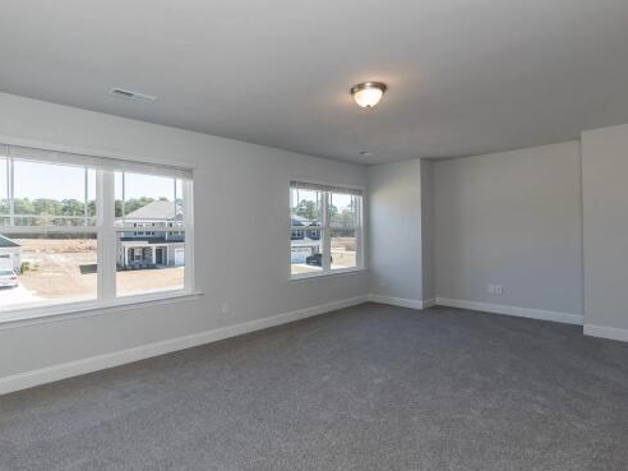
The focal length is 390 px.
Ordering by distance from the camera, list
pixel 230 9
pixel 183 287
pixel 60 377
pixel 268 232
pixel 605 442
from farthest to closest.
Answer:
pixel 268 232, pixel 183 287, pixel 60 377, pixel 605 442, pixel 230 9

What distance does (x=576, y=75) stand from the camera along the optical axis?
3.08 m

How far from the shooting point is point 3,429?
249cm

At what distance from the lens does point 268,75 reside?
2.86 meters

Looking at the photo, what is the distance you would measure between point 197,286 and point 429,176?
13.6 feet

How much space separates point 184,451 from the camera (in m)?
2.32

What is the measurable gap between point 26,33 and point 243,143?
283cm

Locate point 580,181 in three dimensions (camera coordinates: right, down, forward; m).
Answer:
(3.46, -0.71, 5.40)

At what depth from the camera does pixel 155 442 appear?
7.90ft

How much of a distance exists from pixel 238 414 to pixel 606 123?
4.81m

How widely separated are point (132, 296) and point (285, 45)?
287 centimetres

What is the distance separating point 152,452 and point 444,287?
5.35m

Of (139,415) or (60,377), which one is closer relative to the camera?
(139,415)

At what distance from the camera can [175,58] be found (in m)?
2.52

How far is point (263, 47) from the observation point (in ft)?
7.97

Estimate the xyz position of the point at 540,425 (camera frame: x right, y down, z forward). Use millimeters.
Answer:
(1472, 1241, 2732)

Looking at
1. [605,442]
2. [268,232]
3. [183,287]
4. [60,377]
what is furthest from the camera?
[268,232]

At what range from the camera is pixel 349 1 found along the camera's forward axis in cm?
198

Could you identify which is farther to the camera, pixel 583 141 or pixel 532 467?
pixel 583 141

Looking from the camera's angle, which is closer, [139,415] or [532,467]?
[532,467]

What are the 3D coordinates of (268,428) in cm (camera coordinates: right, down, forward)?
(-30, 126, 261)

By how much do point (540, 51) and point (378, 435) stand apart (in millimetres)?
2668

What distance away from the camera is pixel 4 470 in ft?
6.83
